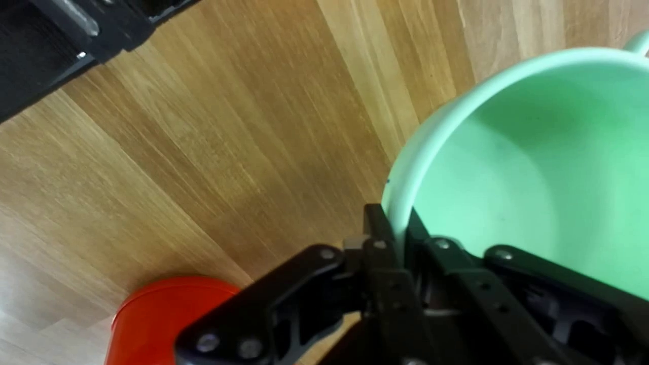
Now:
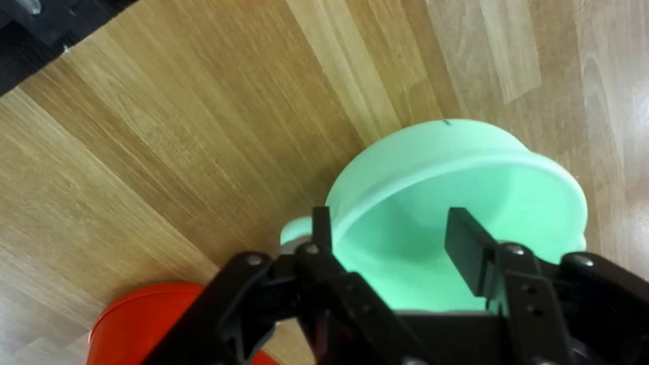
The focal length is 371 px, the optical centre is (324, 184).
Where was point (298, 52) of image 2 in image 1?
[332, 68]
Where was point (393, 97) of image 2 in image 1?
[420, 114]
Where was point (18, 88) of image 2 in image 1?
[61, 90]
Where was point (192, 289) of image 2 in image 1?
[212, 283]
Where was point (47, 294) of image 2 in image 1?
[75, 279]
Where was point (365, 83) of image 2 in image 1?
[395, 100]
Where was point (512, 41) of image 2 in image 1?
hidden
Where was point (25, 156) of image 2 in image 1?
[63, 153]
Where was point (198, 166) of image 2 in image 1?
[226, 170]
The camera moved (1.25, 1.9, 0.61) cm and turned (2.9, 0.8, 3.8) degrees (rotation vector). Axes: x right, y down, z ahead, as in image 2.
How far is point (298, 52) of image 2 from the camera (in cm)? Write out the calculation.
Match in image 1: (332, 68)
Lens distortion: small
Without the rotation = (332, 68) rotated by (-2.9, -0.8, -3.8) degrees = (320, 88)
Disparity in y = 88 - 52 = 36 px
Pixels from centre = 88 - 184 = -96 px
Depth = (focal length * move down - pixels from centre * move ahead) / disparity = (371 * 1.9 - (-96) * 0.61) / 36 = (704.9 - (-58.56)) / 36 = 763.46 / 36 = 21.2 cm
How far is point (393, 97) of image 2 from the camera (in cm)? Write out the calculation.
Match in image 1: (420, 114)
Lens distortion: small
Without the rotation = (420, 114) rotated by (-2.9, -0.8, -3.8) degrees = (410, 128)
Disparity in y = 128 - 97 = 31 px
Pixels from centre = 128 - 184 = -56 px
Depth = (focal length * move down - pixels from centre * move ahead) / disparity = (371 * 1.9 - (-56) * 0.61) / 31 = (704.9 - (-34.16)) / 31 = 739.06 / 31 = 23.8 cm
